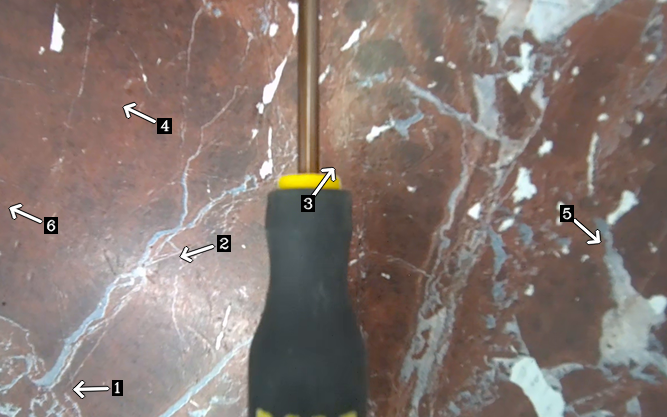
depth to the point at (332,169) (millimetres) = 120
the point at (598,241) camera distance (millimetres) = 120
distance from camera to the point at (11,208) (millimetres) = 124
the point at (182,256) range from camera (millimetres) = 123
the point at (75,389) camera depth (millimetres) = 126
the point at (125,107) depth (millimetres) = 121
